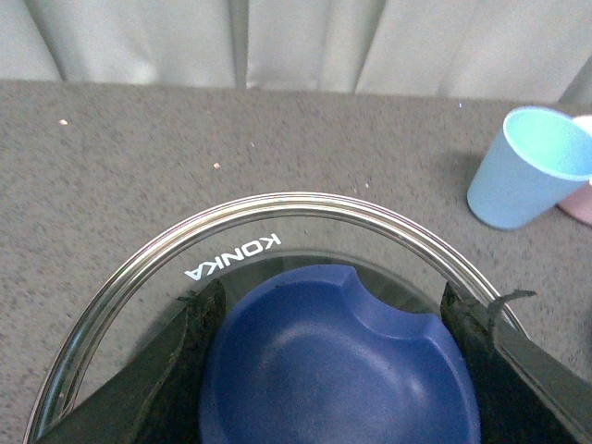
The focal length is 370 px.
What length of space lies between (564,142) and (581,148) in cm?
1.3

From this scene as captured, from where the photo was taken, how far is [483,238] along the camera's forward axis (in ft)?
1.048

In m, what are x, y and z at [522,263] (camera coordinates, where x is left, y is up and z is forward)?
(-0.191, -0.029, 0.309)

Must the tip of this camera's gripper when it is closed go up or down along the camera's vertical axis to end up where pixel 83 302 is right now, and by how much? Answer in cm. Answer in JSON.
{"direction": "down", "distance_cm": 3.3}

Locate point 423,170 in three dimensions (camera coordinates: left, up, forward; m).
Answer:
(-0.125, 0.056, 0.360)

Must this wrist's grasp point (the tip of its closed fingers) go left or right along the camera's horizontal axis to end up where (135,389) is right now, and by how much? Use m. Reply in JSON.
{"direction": "left", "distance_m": 0.038}

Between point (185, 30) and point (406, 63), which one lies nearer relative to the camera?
point (185, 30)

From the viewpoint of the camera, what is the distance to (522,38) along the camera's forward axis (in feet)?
1.244

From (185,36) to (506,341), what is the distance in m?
0.375

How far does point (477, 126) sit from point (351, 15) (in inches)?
7.21

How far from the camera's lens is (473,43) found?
38.3 centimetres

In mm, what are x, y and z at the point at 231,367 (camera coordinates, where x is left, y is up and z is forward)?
(14, -30, 80)

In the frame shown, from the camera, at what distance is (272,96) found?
0.402m

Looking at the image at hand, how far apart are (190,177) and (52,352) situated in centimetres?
16.8

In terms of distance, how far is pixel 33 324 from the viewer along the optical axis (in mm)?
242

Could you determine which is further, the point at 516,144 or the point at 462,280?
the point at 516,144

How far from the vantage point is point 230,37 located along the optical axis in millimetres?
360

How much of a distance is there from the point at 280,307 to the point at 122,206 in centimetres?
25.8

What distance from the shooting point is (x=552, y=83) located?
0.434 m

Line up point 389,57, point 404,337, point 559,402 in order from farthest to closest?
point 389,57
point 404,337
point 559,402

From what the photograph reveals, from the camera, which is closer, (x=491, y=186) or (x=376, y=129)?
(x=491, y=186)

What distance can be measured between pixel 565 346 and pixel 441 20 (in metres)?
0.301

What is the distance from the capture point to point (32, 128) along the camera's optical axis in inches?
13.48

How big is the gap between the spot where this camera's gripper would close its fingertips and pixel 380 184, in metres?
0.259

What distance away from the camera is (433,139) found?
38.7 cm

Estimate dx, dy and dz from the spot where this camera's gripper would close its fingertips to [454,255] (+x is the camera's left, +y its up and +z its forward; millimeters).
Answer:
(-53, 8, 44)

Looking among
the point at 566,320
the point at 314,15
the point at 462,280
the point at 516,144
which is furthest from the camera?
the point at 314,15
